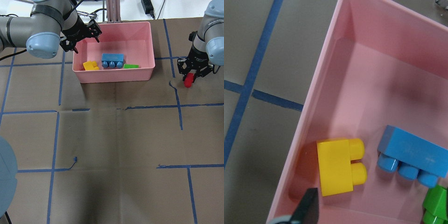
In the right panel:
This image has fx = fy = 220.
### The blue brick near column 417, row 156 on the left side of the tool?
No.

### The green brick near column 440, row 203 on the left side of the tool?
No.

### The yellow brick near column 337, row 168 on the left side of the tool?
Yes.

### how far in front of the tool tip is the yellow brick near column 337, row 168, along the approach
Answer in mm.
Looks like 95 millimeters.

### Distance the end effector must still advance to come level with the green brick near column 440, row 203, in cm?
Still 12.5 centimeters.

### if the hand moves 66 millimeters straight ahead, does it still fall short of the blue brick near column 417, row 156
Yes.

